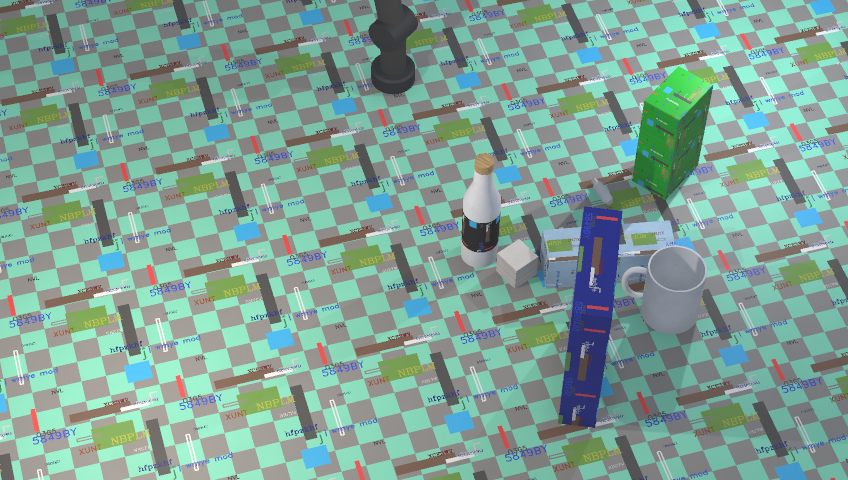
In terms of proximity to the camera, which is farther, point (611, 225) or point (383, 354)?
point (383, 354)

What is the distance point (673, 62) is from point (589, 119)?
0.209 meters

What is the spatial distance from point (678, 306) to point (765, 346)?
163mm

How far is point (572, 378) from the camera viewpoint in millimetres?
2838

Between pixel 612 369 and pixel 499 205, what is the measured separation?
0.311 meters

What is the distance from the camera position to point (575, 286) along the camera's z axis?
8.992ft

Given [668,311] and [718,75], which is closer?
[668,311]

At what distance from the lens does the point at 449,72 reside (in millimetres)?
3390

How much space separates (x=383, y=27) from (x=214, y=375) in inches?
26.50

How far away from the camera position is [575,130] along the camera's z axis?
3310 millimetres

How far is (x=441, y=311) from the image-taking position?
3065mm

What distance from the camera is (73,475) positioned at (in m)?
2.867

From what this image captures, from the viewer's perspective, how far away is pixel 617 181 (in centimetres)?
323.9

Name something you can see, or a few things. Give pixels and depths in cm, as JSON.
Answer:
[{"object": "box", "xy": [671, 132], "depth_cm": 309.1}, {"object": "bottle", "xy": [481, 216], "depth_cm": 301.8}]

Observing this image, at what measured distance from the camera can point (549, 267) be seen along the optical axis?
3.053m

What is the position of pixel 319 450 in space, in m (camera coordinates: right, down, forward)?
(-0.157, 0.317, 2.900)

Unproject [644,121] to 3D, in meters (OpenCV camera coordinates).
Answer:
(0.357, -0.192, 3.117)
